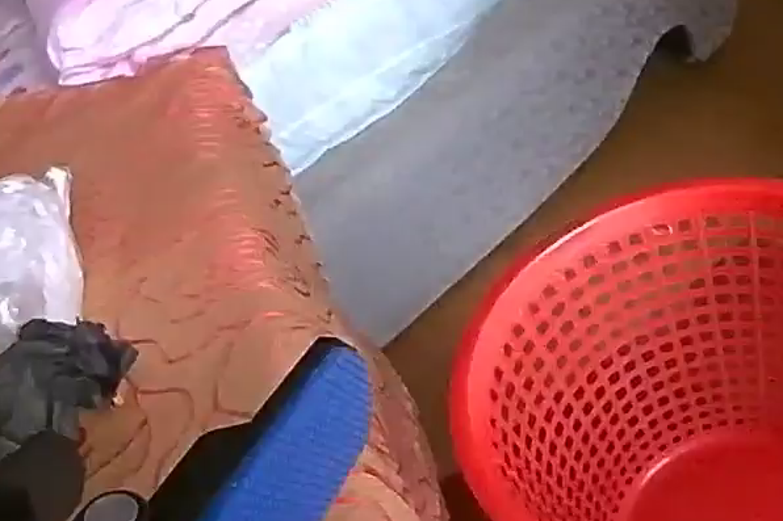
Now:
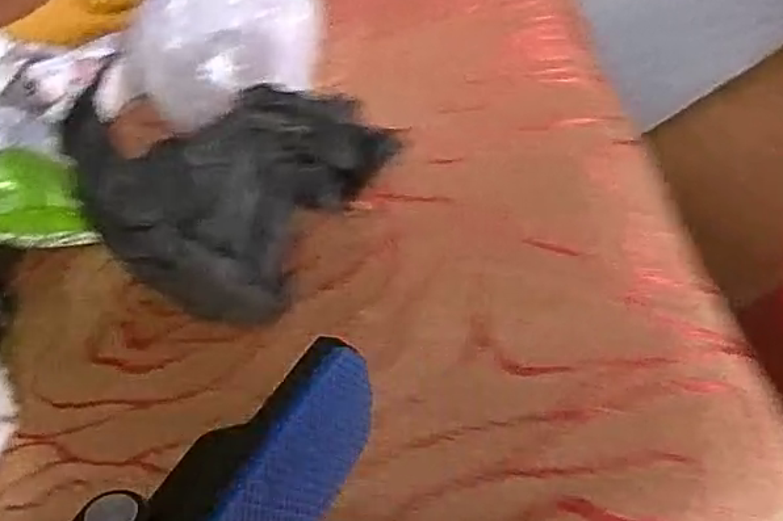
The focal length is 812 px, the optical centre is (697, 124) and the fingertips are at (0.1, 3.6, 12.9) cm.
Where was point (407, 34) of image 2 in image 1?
[146, 262]
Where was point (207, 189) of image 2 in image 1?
[6, 400]
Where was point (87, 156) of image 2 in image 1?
out of view
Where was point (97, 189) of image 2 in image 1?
out of view
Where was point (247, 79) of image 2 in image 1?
[23, 317]
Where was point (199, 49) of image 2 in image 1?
out of view
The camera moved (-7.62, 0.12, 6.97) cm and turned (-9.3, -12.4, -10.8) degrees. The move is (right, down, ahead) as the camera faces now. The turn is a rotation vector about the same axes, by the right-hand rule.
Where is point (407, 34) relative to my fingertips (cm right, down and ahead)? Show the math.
Same point in image 1: (146, 262)
Lens distortion: too large to triangulate
Depth ≈ 29.0 cm
Right of the camera ≈ -10.9 cm
Down from the camera ≈ -3.4 cm
Offset = (right, down, depth) - fingertips = (-10.9, -3.4, 29.0) - (0.1, 3.6, 12.9) = (-11.0, -7.0, 16.1) cm
Is that point where the fingertips would close? no
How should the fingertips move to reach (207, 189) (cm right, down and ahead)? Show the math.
Same point in image 1: (6, 400)
Lens distortion: too large to triangulate
Depth ≈ 17.5 cm
Right of the camera ≈ -12.2 cm
Down from the camera ≈ 1.6 cm
Offset = (right, down, depth) - fingertips = (-12.2, 1.6, 17.5) - (0.1, 3.6, 12.9) = (-12.3, -2.0, 4.6) cm
Is that point where the fingertips would close? no
